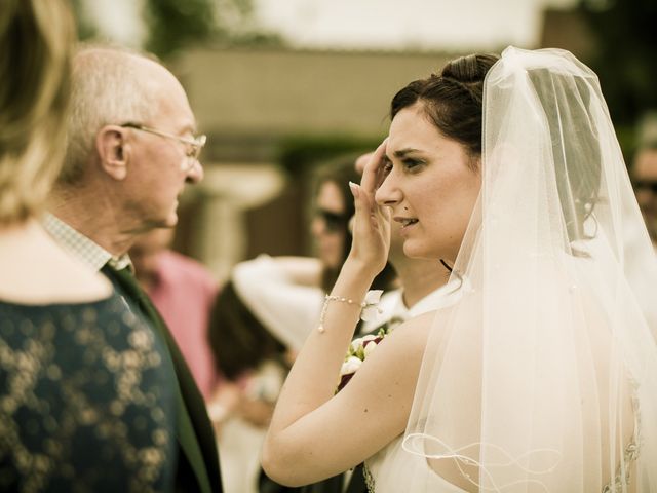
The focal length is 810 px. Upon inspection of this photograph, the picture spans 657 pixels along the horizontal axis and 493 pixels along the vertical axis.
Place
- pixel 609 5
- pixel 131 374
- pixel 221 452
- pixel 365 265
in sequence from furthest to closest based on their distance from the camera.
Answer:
pixel 609 5 → pixel 221 452 → pixel 365 265 → pixel 131 374

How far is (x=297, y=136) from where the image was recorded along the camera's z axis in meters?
28.2

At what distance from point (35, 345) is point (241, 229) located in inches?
690

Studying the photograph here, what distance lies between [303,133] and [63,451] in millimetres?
31047

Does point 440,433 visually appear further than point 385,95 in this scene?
No

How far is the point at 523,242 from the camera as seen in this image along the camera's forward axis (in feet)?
7.18

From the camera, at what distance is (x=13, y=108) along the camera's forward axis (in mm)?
1359

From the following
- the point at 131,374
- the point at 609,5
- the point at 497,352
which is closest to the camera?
the point at 131,374

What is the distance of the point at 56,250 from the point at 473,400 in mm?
1156

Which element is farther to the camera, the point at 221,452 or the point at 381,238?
the point at 221,452

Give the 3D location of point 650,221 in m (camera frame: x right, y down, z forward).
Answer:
(2.05, -0.16, 5.14)

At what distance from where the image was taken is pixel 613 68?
27391 mm

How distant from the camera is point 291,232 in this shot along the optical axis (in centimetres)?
1764

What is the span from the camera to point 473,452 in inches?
82.3

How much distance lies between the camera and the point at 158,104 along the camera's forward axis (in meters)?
2.64

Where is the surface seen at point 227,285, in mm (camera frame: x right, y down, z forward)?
(-607, 231, 4855)

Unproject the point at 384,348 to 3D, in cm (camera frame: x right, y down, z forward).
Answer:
(15, 27, 216)

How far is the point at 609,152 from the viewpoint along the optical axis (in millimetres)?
2389

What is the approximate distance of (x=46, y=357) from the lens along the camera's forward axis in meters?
1.32

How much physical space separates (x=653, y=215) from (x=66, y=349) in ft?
15.1

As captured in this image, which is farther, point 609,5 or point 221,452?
point 609,5

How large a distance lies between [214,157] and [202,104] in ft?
8.91

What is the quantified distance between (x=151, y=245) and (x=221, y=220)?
18.7m
